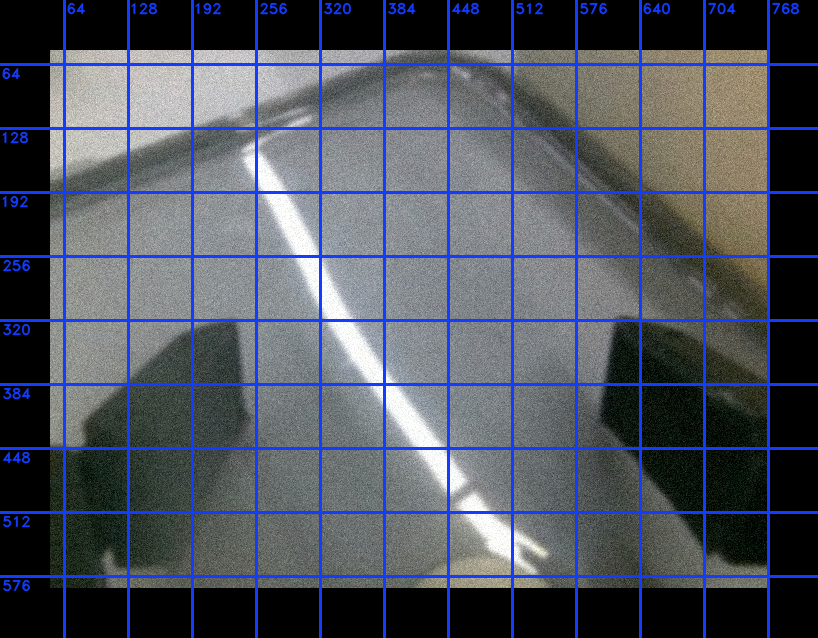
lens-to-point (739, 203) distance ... 0.12 m.
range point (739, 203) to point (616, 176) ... 0.03 m.
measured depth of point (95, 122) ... 0.15 m.
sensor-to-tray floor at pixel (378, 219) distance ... 0.13 m.
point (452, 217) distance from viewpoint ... 0.13 m.
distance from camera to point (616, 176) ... 0.14 m.
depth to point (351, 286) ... 0.12 m.
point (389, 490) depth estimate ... 0.10 m.
